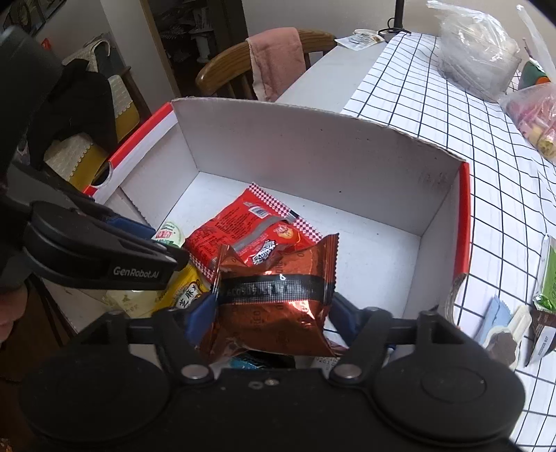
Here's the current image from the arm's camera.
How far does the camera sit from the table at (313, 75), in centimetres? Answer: 43.5 centimetres
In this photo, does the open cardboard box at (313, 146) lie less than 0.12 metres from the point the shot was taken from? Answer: no
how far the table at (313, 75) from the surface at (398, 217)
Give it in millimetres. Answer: 366 millimetres
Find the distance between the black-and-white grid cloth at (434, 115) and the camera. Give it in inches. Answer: 13.4 inches
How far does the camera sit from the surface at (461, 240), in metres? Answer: 0.120 metres
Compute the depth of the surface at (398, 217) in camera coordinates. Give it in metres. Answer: 0.228 metres
